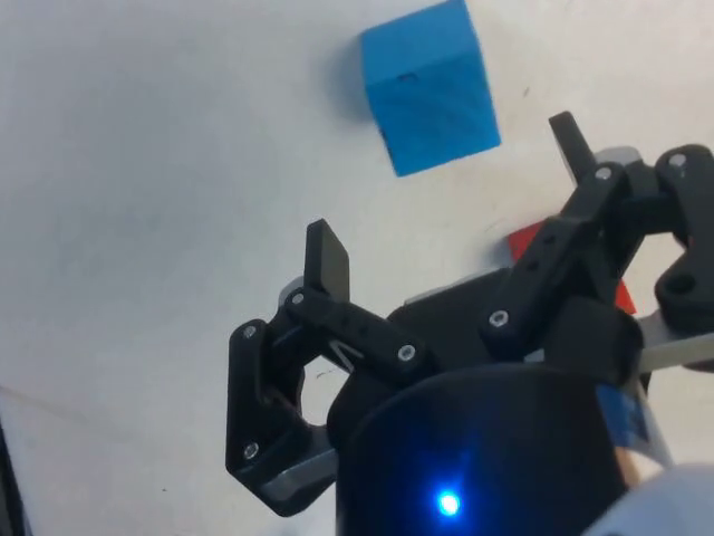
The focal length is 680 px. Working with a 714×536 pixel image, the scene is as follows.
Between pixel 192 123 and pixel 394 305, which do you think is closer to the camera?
pixel 192 123

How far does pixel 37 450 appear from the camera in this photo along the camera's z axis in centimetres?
55.0

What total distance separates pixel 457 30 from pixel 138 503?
51.0 centimetres

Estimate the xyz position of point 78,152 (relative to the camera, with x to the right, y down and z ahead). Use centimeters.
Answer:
(-14.6, -6.6, 35.6)

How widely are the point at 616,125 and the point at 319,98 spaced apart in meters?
0.153

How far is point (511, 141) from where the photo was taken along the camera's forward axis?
35.7 centimetres

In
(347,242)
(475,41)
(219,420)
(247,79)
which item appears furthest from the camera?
(219,420)

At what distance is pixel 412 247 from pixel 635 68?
0.498 ft

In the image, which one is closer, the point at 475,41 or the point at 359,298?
the point at 475,41

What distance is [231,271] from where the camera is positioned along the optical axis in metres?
0.419

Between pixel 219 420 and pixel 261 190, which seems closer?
pixel 261 190

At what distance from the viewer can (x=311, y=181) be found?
1.223 ft

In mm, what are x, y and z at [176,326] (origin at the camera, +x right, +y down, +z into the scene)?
(-121, 31, 452)

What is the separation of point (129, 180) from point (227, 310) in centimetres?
11.1

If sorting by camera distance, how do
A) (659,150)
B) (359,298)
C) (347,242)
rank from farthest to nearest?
(359,298)
(347,242)
(659,150)

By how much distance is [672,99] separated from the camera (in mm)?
342

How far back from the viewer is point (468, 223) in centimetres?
39.6

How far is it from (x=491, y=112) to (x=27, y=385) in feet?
1.269

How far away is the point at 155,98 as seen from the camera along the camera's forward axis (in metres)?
0.336

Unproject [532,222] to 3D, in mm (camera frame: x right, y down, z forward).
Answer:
(101, -33, 396)

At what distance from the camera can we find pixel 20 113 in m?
0.340

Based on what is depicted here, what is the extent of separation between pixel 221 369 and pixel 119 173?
0.173 metres

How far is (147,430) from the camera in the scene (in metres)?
0.535
